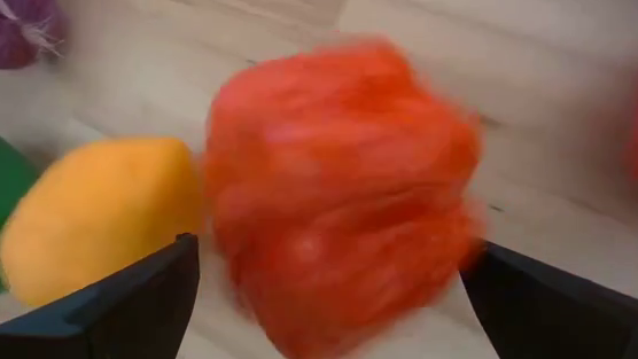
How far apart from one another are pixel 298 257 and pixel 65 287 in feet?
0.271

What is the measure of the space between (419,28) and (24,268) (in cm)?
15.8

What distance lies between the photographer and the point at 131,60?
16.8 cm

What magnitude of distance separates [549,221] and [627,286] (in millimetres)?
29

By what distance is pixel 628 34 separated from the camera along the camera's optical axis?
0.124 metres

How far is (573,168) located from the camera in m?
0.126

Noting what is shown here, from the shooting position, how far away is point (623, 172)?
0.122 meters

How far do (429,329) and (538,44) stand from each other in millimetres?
106

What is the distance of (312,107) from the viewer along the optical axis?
8.6 centimetres

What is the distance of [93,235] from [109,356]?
2.30 inches

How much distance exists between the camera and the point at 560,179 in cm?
12.6

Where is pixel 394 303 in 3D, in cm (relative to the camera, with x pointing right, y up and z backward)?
(1.6, -2.7, -8.1)

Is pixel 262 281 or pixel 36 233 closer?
pixel 262 281

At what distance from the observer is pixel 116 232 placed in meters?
0.109

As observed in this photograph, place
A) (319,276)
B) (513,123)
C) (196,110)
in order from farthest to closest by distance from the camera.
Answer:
(196,110) → (513,123) → (319,276)

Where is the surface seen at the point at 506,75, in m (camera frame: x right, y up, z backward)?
(0.065, 0.036, -0.132)

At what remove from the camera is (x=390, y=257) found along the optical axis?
0.082m

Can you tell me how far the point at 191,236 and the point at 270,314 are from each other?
33 millimetres

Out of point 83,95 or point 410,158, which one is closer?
point 410,158

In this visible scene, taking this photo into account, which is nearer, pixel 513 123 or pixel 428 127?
pixel 428 127

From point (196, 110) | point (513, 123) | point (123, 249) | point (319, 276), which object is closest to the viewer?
point (319, 276)

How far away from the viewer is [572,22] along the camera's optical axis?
0.128 meters

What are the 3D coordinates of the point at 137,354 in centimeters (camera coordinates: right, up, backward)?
(-3.6, -3.4, -7.0)
